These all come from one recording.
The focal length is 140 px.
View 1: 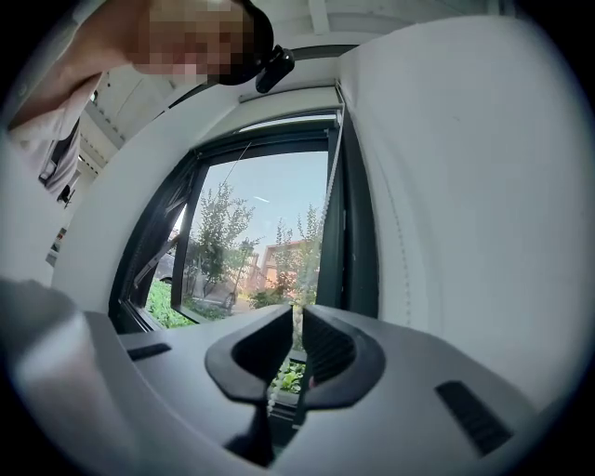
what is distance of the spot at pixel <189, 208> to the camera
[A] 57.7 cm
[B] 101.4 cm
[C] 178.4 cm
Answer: A
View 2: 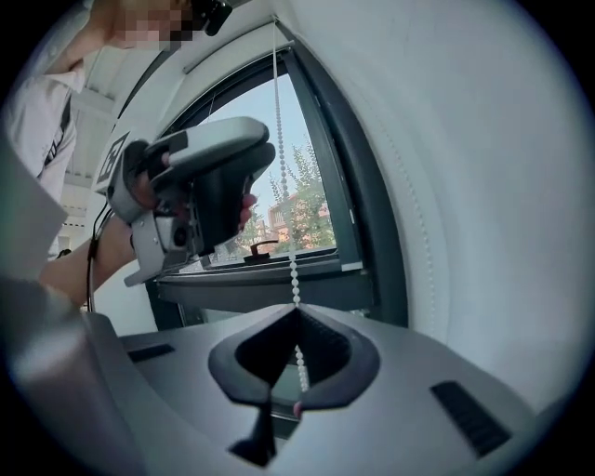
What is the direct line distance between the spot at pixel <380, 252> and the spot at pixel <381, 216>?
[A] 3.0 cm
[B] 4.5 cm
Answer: B
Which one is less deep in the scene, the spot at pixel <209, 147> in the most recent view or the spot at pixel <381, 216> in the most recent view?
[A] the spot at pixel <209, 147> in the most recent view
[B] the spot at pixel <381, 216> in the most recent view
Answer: A
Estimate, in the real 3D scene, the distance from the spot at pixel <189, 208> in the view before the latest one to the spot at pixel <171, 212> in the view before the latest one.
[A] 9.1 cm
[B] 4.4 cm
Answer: A
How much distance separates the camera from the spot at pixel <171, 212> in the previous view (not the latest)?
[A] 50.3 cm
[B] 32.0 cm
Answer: A
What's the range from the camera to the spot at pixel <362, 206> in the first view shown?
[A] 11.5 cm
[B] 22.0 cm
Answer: B
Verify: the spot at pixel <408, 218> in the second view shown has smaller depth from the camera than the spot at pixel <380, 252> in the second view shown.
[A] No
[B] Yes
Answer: B
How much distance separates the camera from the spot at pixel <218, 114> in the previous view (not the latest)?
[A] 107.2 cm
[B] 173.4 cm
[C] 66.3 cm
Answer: C
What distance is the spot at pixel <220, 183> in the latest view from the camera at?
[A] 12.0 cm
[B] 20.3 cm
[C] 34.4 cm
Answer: A
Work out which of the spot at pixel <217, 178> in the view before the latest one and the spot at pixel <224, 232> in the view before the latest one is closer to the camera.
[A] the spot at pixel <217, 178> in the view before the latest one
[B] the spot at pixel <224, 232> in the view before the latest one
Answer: B
